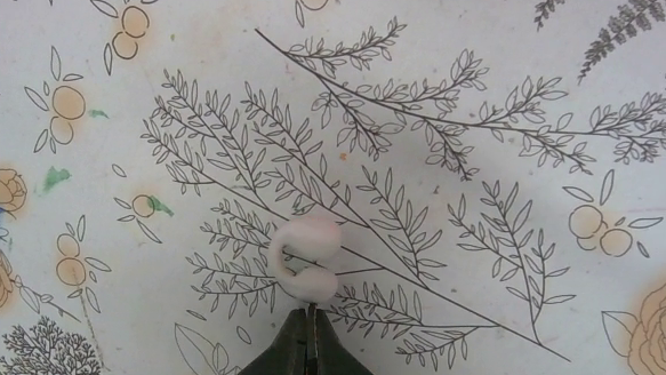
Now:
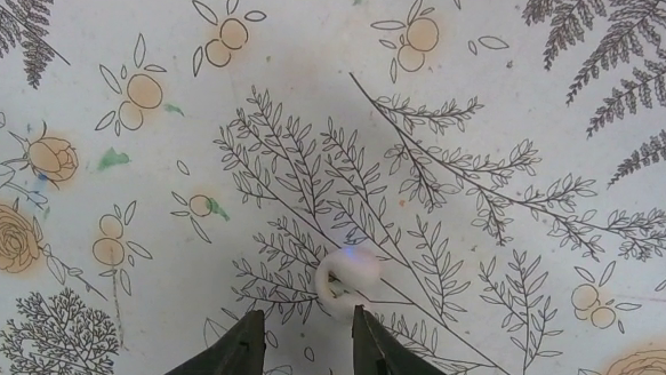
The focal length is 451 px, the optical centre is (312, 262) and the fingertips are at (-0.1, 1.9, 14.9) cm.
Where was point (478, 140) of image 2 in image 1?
[409, 65]
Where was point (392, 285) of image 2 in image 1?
[354, 251]
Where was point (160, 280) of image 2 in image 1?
[123, 292]
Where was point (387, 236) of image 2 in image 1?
[336, 196]
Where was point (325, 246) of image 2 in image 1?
[273, 222]
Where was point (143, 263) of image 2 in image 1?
[104, 277]
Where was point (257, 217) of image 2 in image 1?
[199, 206]
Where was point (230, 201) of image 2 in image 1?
[170, 195]
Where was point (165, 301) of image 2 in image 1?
[132, 313]
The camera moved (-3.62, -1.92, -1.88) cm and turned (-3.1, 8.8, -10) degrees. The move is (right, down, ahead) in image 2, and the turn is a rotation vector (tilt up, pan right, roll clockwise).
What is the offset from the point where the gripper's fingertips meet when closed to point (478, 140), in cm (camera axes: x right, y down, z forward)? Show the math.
Match in image 1: (409, 65)
Lens distortion: small
Without the rotation = (409, 65) rotated by (3.1, -8.8, 10) degrees = (375, 55)
Shift in x = 375 − 478 = -103 px
Pixels from centre = 375 − 312 = 63 px
Depth = (focal length × move right − pixels from centre × move ahead) ÷ shift = (451 × (-3.62) − 63 × (-1.88)) ÷ (-103) = (-1632.62 − (-118.44)) ÷ (-103) = -1514.18 ÷ (-103) = 14.7 cm
Right of the camera = (x − centre x) × depth ÷ focal length = (478 − 312) × 14.7 ÷ 451 = 5.4 cm
Down from the camera = (y − centre y) × depth ÷ focal length = (140 − 262) × 14.7 ÷ 451 = -4.0 cm
From the fingertips = (right, down, depth) − fingertips = (5.4, -4.0, 14.7) − (-0.1, 1.9, 14.9) = (5.5, -5.9, -0.2) cm
Would closing now pinch that exact spot? no
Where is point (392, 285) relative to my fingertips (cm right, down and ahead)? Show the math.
Match in image 1: (354, 251)
Lens distortion: small
Without the rotation = (354, 251) rotated by (3.1, -8.8, 10) degrees = (288, 228)
Shift in x = 288 − 392 = -104 px
Pixels from centre = 288 − 312 = -24 px
Depth = (focal length × move right − pixels from centre × move ahead) ÷ shift = (451 × (-3.62) − (-24) × (-1.88)) ÷ (-104) = (-1632.62 − 45.12) ÷ (-104) = -1677.74 ÷ (-104) = 16.1 cm
Right of the camera = (x − centre x) × depth ÷ focal length = (392 − 312) × 16.1 ÷ 451 = 2.9 cm
Down from the camera = (y − centre y) × depth ÷ focal length = (285 − 262) × 16.1 ÷ 451 = 0.8 cm
From the fingertips = (right, down, depth) − fingertips = (2.9, 0.8, 16.1) − (-0.1, 1.9, 14.9) = (3.0, -1.1, 1.2) cm
Would closing now pinch that exact spot? no
